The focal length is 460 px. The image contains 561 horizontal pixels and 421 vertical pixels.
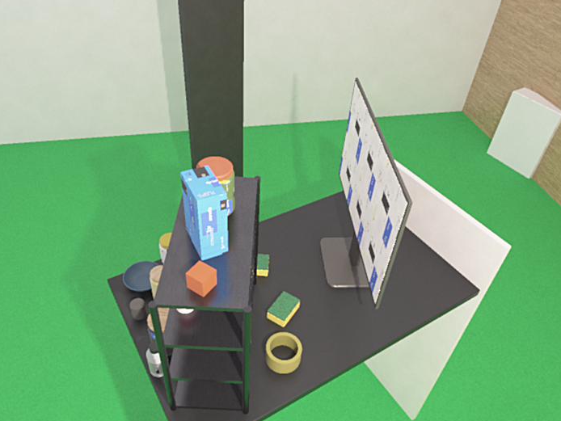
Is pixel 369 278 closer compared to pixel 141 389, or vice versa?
pixel 369 278

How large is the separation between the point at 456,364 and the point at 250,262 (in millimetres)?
1770

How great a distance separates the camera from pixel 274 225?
1655 millimetres

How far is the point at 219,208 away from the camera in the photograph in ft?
2.89

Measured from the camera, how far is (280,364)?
119.5 centimetres

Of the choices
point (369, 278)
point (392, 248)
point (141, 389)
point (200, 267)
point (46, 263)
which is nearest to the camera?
point (200, 267)

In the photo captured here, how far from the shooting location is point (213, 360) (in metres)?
1.08

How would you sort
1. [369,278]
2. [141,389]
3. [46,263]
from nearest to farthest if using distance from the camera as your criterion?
[369,278], [141,389], [46,263]

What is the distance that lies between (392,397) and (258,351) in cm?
116.6

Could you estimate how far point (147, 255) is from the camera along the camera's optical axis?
2.72 m

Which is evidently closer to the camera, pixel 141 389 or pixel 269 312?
pixel 269 312

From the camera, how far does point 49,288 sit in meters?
2.49

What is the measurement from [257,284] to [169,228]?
5.253ft

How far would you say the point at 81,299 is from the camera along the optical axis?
96.62 inches

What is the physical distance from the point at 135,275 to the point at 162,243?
0.496 feet

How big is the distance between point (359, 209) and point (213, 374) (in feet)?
2.08

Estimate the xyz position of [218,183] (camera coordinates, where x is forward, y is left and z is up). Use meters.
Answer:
(0.884, 0.120, 0.051)

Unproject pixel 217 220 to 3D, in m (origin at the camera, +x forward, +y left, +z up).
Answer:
(0.897, 0.123, -0.019)

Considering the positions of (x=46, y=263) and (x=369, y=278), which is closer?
(x=369, y=278)

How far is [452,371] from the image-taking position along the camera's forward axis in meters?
2.27

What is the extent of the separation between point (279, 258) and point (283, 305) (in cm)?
21.6

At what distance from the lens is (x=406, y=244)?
1.62 m

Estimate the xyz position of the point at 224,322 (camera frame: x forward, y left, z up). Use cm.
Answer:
(99.9, 12.3, -24.4)
